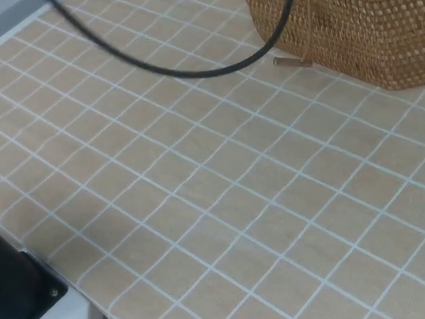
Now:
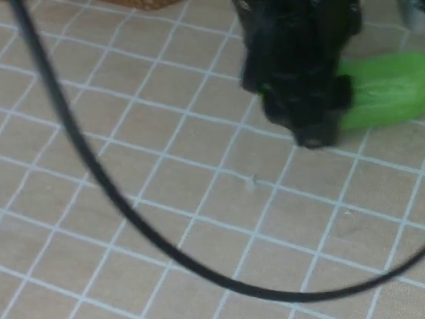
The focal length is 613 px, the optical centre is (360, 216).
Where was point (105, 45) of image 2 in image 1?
[348, 114]
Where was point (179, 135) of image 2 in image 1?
[399, 198]
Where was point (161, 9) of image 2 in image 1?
[401, 91]
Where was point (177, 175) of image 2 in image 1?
[392, 232]
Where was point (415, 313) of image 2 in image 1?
out of view
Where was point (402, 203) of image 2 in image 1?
out of view
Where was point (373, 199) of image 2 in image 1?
out of view
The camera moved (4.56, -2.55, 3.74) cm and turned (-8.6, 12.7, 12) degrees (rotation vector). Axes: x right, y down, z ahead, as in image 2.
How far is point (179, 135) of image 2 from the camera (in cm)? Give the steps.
Match in image 1: (399, 198)
Lens distortion: small
With the camera's turn undone = (399, 198) rotated by (8.6, -12.7, -12) degrees = (248, 111)
Parallax in x = 248 - 179 = 69 px
Pixels from centre = 248 - 360 = -112 px
Depth = (focal length * move right - pixels from centre * move ahead) / parallax = (613 * 4.56 - (-112) * 3.74) / 69 = (2795.28 - (-418.88)) / 69 = 3214.16 / 69 = 46.6 cm
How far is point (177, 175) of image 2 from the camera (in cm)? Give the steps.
Match in image 1: (392, 232)
Lens distortion: small
With the camera's turn undone = (392, 232) rotated by (8.6, -12.7, -12) degrees = (248, 147)
Parallax in x = 248 - 177 = 71 px
Pixels from centre = 248 - 360 = -112 px
Depth = (focal length * move right - pixels from centre * move ahead) / parallax = (613 * 4.56 - (-112) * 3.74) / 71 = (2795.28 - (-418.88)) / 71 = 3214.16 / 71 = 45.3 cm
